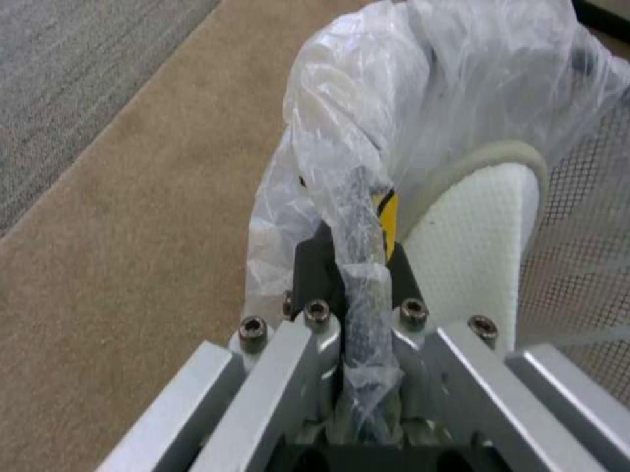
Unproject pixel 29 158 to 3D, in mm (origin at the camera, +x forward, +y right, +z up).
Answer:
(434, -397, 82)

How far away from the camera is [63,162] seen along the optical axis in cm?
44.2

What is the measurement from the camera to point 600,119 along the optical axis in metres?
0.16

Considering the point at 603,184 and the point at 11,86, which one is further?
the point at 11,86

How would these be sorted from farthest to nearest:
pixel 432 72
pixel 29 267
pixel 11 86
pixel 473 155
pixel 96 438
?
pixel 11 86
pixel 29 267
pixel 96 438
pixel 473 155
pixel 432 72

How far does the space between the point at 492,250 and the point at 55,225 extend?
1.567 feet

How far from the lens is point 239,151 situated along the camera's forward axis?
1.671ft

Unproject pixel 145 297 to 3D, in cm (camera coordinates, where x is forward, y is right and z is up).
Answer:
(37.6, -20.4, -5.5)

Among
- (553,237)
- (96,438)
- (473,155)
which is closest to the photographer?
(473,155)

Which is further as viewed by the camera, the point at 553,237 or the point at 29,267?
the point at 29,267

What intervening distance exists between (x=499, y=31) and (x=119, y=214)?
1.463ft

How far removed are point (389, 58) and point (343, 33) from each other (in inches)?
0.75

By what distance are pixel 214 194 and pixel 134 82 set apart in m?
0.23

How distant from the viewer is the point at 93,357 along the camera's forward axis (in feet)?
1.10

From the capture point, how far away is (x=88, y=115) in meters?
0.49

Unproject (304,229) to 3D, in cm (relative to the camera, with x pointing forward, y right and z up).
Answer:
(13.1, -0.5, 0.2)

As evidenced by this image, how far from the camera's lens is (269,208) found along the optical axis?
0.453 ft

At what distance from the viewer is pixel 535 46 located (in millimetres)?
131

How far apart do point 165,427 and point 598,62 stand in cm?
20.1

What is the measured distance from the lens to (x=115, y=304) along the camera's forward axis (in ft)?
1.20

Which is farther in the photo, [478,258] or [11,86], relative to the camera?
[11,86]

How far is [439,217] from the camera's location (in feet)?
0.50

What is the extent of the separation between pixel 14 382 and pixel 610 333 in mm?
495
